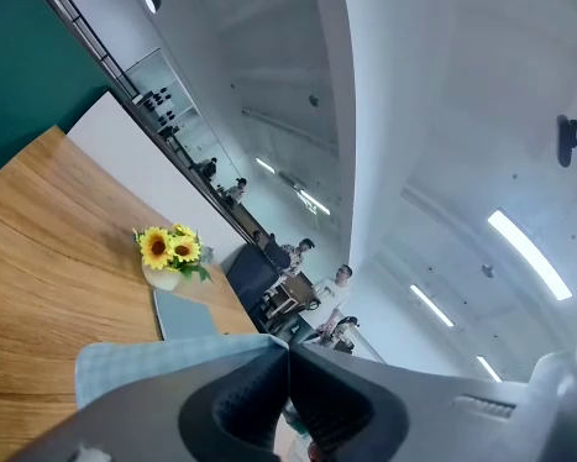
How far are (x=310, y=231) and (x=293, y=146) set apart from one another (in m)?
2.290

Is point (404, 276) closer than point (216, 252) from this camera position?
No

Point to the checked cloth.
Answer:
[143, 360]

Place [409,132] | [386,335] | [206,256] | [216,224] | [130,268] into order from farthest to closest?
[386,335] → [409,132] → [216,224] → [206,256] → [130,268]

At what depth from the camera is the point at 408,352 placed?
3.427 m

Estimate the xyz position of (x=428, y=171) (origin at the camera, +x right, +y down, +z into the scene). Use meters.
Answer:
(2.006, -0.917, 2.309)

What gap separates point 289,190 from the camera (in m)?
5.645

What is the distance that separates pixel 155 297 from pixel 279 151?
542.7 centimetres

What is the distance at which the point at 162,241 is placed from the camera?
390 millimetres

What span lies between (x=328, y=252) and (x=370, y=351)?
8.983 ft

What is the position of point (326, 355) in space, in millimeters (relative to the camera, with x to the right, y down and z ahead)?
(20, 64, 82)

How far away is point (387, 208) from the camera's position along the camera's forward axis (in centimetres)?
297.9

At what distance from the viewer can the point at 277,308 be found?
86.40 inches

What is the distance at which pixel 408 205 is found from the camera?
9.646 feet

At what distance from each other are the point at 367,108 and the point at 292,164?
4.105 meters

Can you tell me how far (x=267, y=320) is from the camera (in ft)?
6.318

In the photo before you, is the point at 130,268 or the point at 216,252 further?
the point at 216,252

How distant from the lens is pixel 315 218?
5.309 metres
